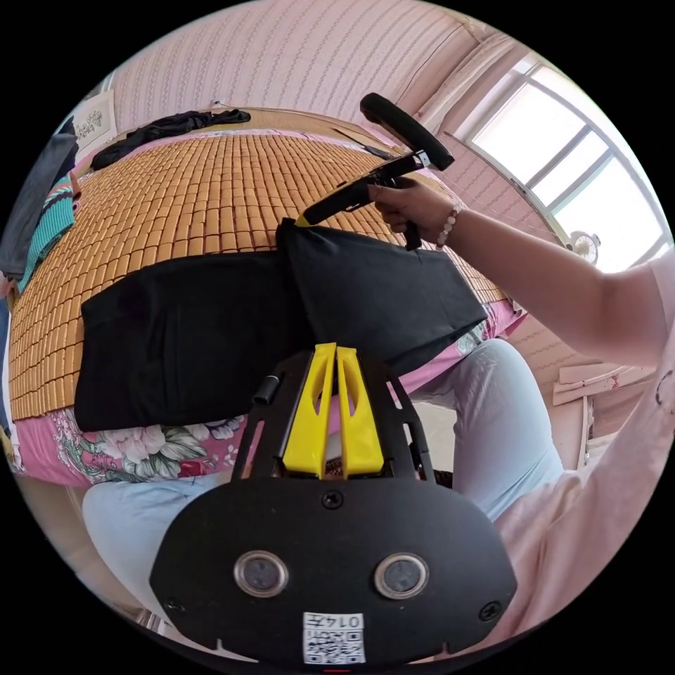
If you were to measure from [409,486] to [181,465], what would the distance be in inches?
9.78

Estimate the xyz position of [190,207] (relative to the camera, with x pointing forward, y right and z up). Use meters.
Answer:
(0.252, -0.282, 0.258)

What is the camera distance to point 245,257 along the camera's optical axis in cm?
24.2

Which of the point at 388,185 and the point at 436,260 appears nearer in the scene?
the point at 388,185

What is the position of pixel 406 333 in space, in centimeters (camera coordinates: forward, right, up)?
(29.7, 10.2, 1.8)

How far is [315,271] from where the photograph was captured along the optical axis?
10.74 inches

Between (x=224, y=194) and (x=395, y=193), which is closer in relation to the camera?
(x=395, y=193)

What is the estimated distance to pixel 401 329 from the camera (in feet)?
0.97

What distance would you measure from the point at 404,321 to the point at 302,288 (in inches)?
6.45

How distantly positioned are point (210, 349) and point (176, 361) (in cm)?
4.2

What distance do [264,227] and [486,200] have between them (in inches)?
73.42

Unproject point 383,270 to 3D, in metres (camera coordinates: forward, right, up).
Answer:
(0.329, 0.075, 0.131)

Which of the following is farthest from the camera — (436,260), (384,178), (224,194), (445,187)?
(445,187)

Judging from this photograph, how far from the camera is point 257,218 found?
29.3cm

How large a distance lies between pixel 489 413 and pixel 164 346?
1.593 feet

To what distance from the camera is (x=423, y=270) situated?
38.0 cm

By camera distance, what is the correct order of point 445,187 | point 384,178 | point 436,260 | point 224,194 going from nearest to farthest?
point 384,178, point 224,194, point 436,260, point 445,187

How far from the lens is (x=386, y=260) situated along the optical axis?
1.126ft

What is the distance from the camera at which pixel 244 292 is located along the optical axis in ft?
0.74

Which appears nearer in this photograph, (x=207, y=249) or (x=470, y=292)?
(x=207, y=249)

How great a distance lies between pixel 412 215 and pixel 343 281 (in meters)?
0.14

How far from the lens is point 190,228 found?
0.23 m

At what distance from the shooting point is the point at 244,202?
0.30 m
